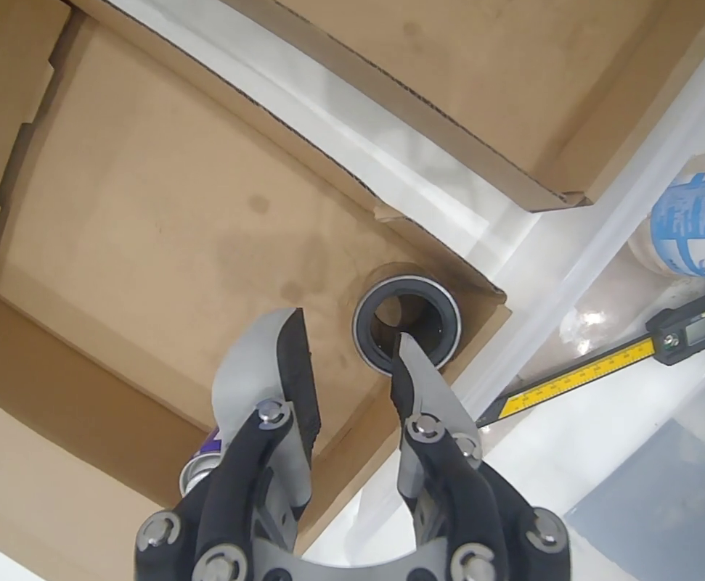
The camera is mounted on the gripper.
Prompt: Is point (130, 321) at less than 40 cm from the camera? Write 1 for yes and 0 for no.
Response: 1

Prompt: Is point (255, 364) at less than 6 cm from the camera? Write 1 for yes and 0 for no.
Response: 0

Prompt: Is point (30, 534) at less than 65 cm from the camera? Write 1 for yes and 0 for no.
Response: 1

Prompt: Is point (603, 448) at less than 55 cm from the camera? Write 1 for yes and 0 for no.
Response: 1

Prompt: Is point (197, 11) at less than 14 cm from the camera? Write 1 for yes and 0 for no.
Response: 0

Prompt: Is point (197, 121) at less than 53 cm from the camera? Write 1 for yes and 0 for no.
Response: 1

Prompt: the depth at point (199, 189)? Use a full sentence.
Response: The camera sees point (199, 189) at a depth of 22.5 cm.

